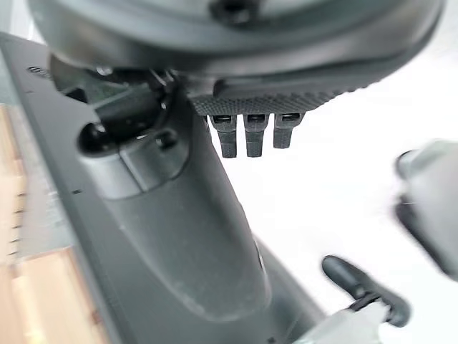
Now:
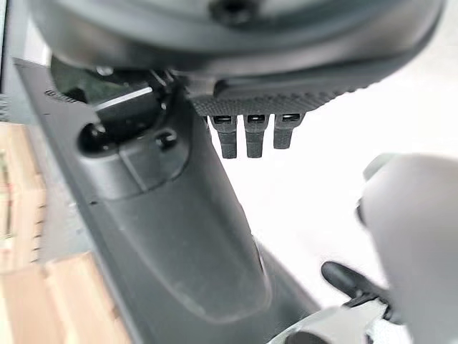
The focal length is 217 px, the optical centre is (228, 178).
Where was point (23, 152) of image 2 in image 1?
[2, 134]
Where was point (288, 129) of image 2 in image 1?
on the gripper
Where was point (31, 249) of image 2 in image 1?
[9, 241]
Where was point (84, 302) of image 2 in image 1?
[61, 305]
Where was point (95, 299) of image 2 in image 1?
[74, 301]
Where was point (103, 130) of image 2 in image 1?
on the gripper
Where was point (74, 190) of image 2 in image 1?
[54, 178]
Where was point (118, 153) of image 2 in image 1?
on the gripper
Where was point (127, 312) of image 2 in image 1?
[110, 317]
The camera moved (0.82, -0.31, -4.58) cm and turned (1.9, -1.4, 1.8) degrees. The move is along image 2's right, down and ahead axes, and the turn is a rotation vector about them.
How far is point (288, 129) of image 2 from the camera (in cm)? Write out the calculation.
In image 1: it moves with the camera, so can't triangulate
Estimated depth ≈ 13.2 cm
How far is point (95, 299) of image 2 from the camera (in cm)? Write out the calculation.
In image 1: (74, 301)
Lens distortion: small
Without the rotation = (74, 301) rotated by (-1.9, 1.4, -1.8) degrees = (83, 313)
Shift in y = 313 - 299 = 14 px
Pixels from centre = 313 - 178 = 135 px
Depth = (focal length × move down - pixels from centre × move ahead) / shift = (217 × (-0.31) - 135 × (-4.58)) / 14 = (-67.27 - (-618.3)) / 14 = 551.03 / 14 = 39.4 cm
